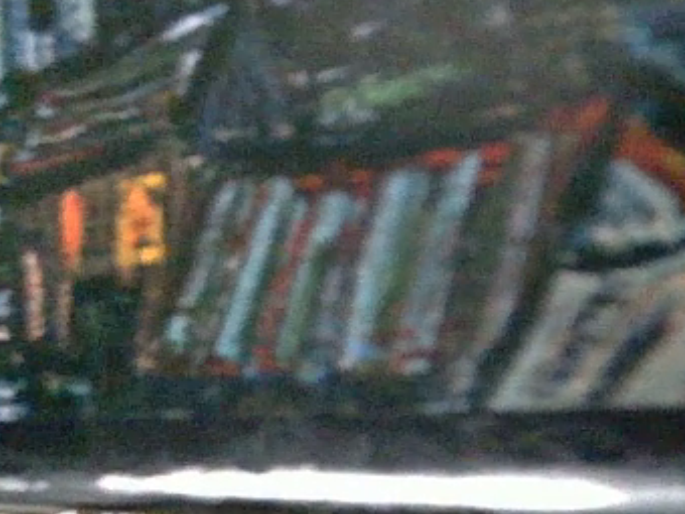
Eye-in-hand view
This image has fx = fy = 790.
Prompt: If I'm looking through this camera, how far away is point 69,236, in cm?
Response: 4.3

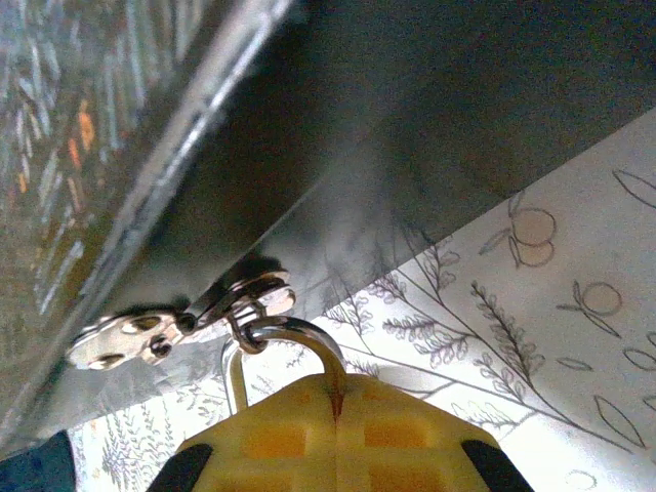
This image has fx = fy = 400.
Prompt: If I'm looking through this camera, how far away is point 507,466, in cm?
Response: 5.7

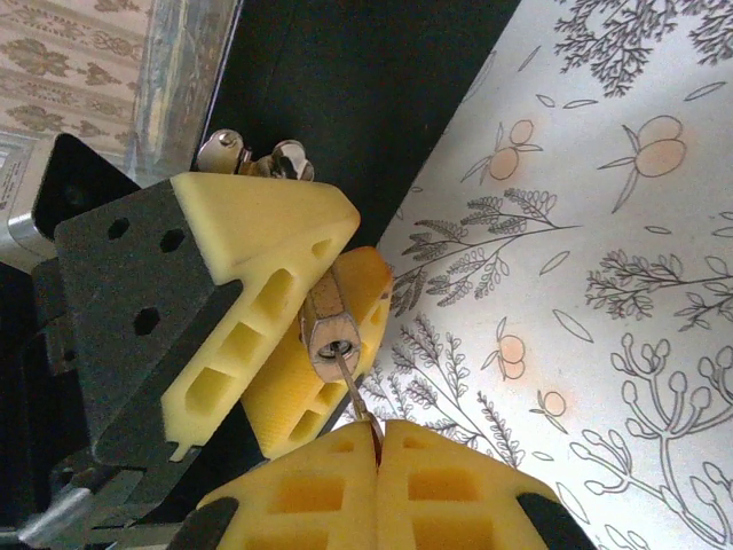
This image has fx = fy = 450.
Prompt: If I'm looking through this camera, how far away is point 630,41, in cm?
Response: 11.6

